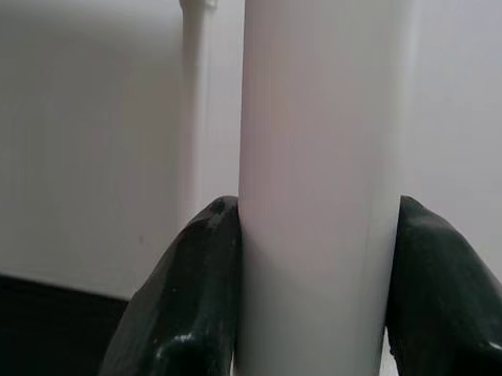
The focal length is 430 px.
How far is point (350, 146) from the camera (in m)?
0.071
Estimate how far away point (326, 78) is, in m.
0.070
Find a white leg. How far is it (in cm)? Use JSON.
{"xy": [328, 2], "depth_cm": 6.9}
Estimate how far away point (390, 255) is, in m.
0.078
